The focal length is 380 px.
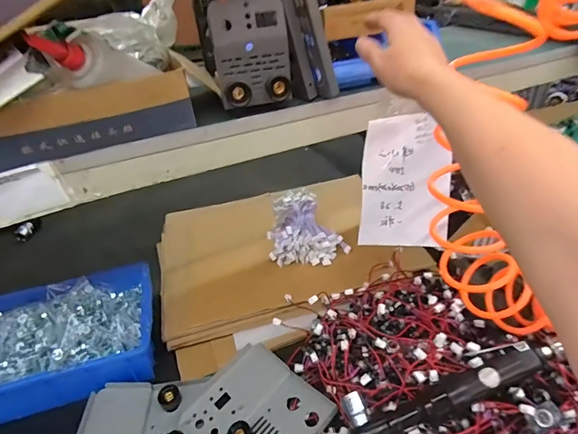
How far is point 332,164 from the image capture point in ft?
3.775

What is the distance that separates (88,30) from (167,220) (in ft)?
1.648

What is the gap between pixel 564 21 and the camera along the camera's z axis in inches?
17.42

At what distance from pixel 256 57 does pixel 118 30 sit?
0.609 feet

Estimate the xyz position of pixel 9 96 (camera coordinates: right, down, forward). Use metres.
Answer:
(-0.244, -0.106, 0.344)

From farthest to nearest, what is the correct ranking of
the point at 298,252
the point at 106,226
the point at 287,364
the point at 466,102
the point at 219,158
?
the point at 106,226 → the point at 298,252 → the point at 287,364 → the point at 219,158 → the point at 466,102

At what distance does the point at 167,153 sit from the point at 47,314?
0.357 m

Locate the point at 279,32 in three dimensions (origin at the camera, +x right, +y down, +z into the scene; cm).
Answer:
(-1.1, -21.7, 44.3)

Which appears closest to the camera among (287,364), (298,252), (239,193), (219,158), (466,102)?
(466,102)

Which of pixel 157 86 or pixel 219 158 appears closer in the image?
pixel 157 86

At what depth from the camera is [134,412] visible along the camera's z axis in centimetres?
55.4

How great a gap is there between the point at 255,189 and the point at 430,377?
747 millimetres

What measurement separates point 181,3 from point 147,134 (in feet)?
0.853

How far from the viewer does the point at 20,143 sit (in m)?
0.384

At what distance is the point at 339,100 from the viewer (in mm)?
518

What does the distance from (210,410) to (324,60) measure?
49.7cm

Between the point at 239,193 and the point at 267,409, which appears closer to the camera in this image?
the point at 267,409

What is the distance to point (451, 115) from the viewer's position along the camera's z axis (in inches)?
11.30

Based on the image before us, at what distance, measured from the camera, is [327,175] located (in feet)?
3.778

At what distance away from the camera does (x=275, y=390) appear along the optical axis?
1.795ft

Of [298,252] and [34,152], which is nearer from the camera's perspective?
[34,152]

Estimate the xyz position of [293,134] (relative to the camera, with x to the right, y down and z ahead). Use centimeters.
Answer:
(0.7, -12.0, 54.9)

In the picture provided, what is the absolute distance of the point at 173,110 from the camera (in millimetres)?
433
